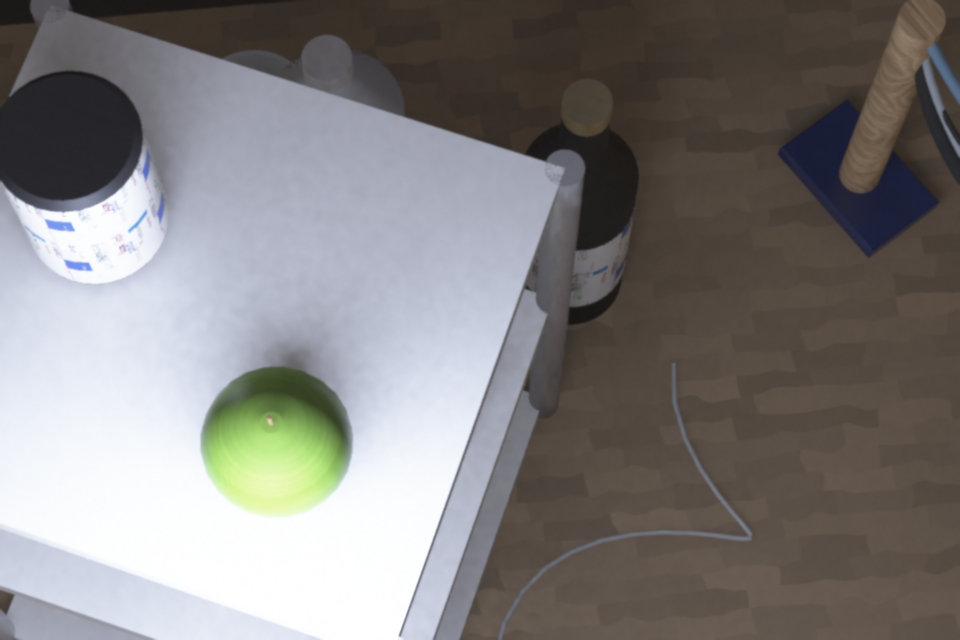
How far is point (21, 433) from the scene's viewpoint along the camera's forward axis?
1.205 meters

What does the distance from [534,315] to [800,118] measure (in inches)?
14.89

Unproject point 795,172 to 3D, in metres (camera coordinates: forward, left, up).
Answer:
(1.712, -0.228, 0.107)

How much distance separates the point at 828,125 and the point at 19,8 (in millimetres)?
763

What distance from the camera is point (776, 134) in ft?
5.667

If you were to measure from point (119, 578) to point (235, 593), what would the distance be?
232 millimetres

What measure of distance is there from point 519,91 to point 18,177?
26.10 inches

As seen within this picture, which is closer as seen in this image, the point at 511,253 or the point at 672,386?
the point at 511,253

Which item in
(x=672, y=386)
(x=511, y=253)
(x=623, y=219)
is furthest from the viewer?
(x=672, y=386)

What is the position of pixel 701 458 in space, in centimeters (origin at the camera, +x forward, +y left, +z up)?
(164.8, -15.4, -9.6)

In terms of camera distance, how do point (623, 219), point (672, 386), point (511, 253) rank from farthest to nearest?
point (672, 386)
point (623, 219)
point (511, 253)

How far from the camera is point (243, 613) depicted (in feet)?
4.546

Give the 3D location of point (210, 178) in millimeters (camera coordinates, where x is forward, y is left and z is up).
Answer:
(1251, 142, 75)

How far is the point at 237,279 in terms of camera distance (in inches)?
48.52

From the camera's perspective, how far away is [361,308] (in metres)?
1.227

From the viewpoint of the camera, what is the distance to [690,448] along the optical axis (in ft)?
5.403

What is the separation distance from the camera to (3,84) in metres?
1.739

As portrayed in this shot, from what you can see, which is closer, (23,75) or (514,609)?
(23,75)

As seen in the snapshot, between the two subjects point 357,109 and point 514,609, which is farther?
point 514,609

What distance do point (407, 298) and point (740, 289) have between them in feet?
1.676

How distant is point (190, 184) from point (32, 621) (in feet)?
1.524

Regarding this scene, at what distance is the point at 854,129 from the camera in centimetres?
171.2

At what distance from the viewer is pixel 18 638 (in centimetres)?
159.0
